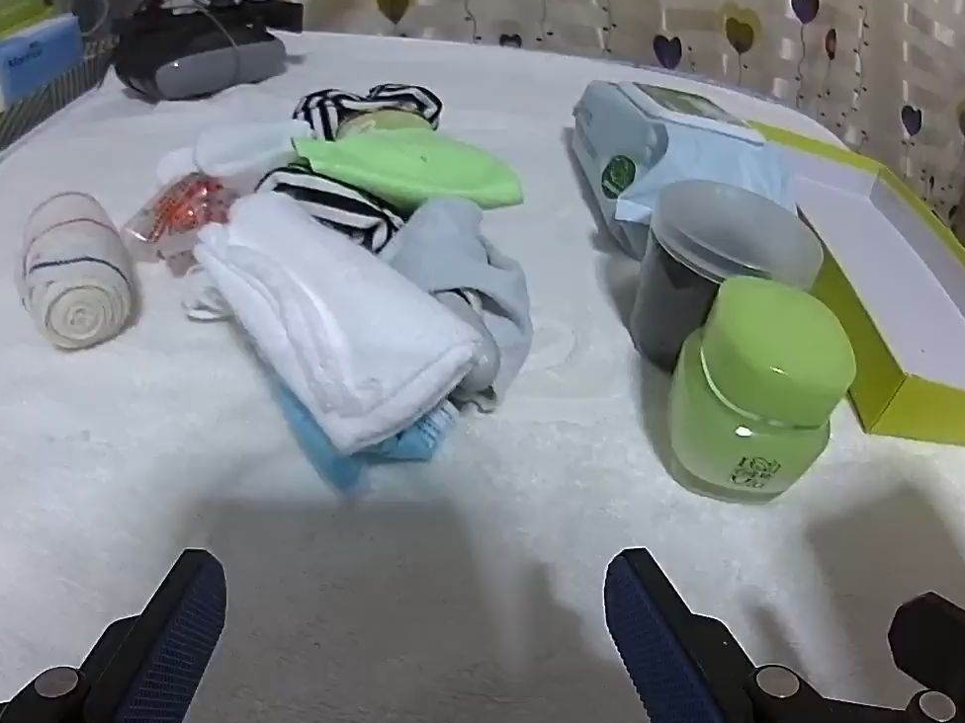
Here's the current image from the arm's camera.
Quick one: depth of the white towel at pixel (371, 351) (inches)? Leave out the unit.
=> 6.1
From this photo, how wide is the white towel at pixel (371, 351) (inches)? Leave out the unit.
=> 1.7
The white towel at pixel (371, 351) to the green jar at pixel (760, 381), how far (inches)? Leave out the unit.
=> 4.2
